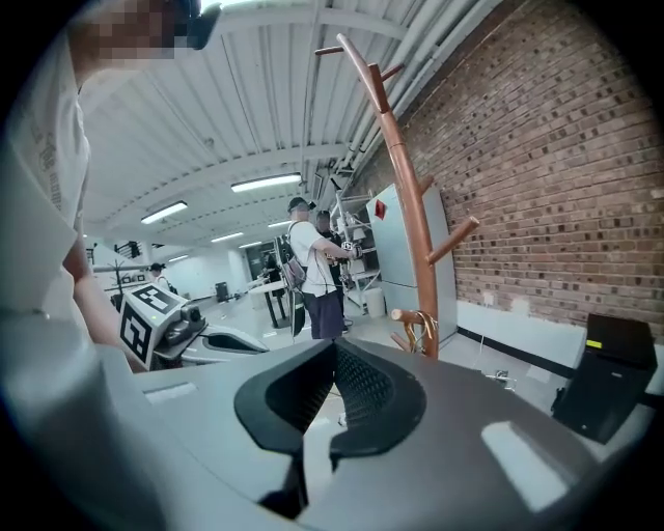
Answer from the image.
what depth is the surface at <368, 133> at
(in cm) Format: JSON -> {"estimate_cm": 168.2}
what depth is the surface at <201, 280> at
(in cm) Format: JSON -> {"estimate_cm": 416.9}
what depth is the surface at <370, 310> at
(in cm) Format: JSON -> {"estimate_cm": 225.3}
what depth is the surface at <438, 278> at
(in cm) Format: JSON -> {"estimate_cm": 121.8}
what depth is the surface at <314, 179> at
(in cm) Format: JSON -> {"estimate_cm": 298.0}
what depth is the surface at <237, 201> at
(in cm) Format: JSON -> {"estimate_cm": 339.6}
